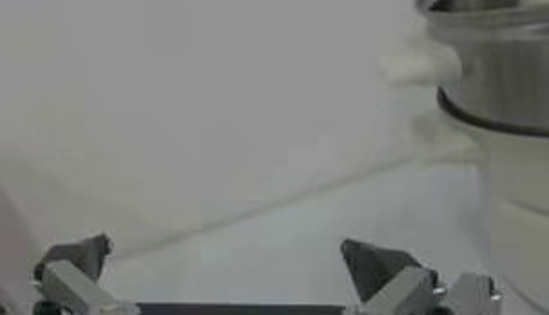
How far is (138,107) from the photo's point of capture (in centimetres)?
68.1

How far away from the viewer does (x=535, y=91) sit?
35.0cm

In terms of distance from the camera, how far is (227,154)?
707 mm

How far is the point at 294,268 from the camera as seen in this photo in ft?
1.93

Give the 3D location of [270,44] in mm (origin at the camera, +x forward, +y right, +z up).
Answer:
(672, -6, 128)

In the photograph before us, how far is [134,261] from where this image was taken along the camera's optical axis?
0.70 m

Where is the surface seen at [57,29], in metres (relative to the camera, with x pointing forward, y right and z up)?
(0.645, -0.248, 0.144)

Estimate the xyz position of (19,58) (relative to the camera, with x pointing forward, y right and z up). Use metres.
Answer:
(0.651, -0.295, 0.113)

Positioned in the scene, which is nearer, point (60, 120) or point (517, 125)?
point (517, 125)

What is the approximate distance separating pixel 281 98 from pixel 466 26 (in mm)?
341

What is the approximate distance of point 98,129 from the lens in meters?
0.69

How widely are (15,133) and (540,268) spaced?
554 mm

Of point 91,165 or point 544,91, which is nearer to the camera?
point 544,91

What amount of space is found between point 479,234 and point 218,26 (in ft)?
1.11

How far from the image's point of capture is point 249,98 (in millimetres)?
689

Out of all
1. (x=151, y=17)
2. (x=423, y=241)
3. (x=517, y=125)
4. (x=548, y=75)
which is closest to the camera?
(x=548, y=75)

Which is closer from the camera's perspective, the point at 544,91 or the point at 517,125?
the point at 544,91

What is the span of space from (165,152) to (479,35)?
42.4 cm

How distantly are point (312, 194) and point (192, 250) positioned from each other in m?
0.15

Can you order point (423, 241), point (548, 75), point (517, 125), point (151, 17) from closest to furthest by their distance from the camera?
point (548, 75) < point (517, 125) < point (423, 241) < point (151, 17)

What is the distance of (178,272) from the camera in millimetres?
647

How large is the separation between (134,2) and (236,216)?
0.28 meters

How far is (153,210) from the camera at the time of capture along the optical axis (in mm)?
720
